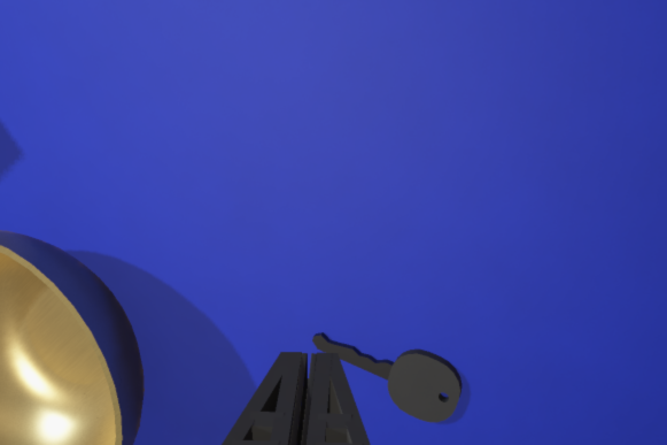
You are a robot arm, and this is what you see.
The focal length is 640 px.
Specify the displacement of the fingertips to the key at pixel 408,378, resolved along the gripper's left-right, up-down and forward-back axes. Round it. 3 centimeters right, 8 centimeters down, 7 centimeters forward.
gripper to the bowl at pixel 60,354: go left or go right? Left.
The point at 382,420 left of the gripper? No.
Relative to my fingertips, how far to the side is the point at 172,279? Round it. 7 centimeters left.
